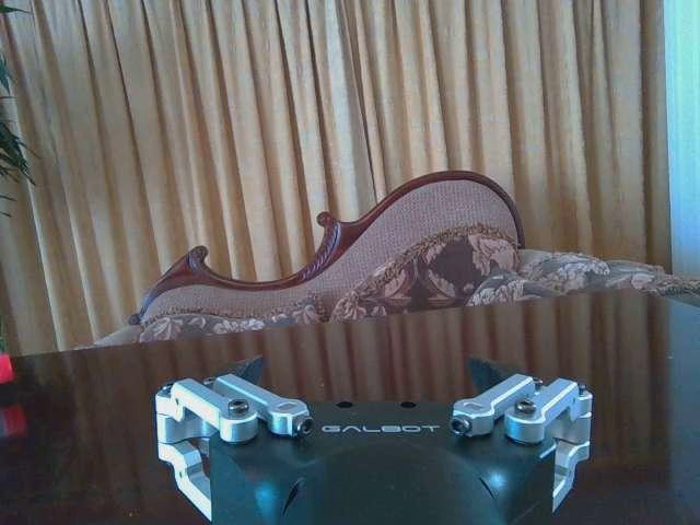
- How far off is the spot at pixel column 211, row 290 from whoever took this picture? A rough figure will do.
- 1.8m
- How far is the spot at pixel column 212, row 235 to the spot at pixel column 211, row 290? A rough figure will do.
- 0.6m
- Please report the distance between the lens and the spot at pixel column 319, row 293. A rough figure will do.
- 1.7m
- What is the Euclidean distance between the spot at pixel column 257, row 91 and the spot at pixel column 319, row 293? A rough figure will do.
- 1.2m
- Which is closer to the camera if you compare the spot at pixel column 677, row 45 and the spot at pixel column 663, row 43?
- the spot at pixel column 677, row 45
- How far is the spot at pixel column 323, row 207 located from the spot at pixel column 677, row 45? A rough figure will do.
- 1.7m
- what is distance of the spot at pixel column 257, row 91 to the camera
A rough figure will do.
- 2.3m
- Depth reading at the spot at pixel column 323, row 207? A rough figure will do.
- 2.3m
